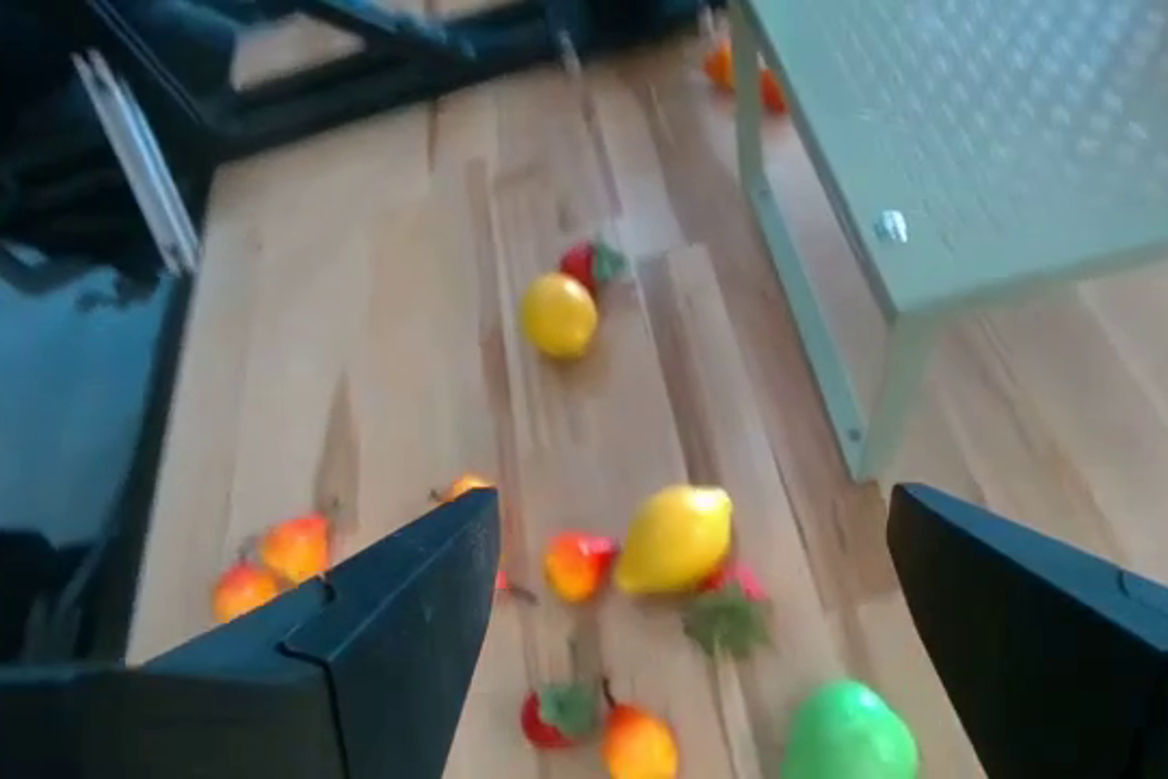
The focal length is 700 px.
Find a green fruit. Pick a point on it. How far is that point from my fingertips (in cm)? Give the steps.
Where the fingertips would meet: at (709, 509), depth ≈ 10.9 cm
Green fruit: at (851, 743), depth ≈ 26.9 cm
Ahead = object depth − fingertip depth = 26.9 − 10.9 = 16.0 cm
Right of the fingertips ≈ 7.0 cm
Down from the fingertips ≈ 11.8 cm
Total distance = √(ahead² + right² + down²) = √(16.0² + 7.0² + 11.8²) = 21.1 cm
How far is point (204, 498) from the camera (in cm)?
41.0
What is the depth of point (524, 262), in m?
0.451
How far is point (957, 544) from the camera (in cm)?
8.7
